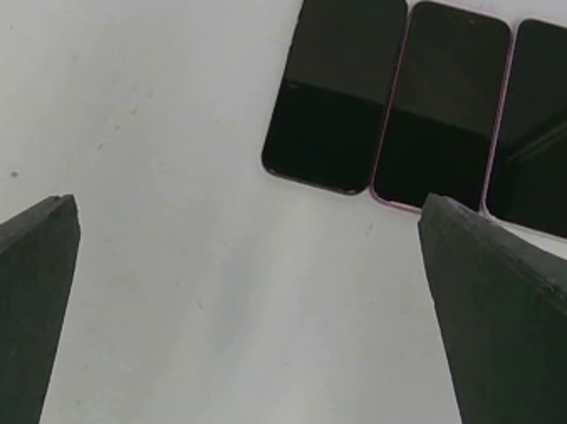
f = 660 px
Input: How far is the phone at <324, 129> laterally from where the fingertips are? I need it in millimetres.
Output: right by 48
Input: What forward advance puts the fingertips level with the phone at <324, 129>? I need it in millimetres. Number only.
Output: 189
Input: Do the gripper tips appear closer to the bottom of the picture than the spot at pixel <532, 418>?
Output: no
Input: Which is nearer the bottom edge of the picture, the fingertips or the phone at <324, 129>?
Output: the fingertips
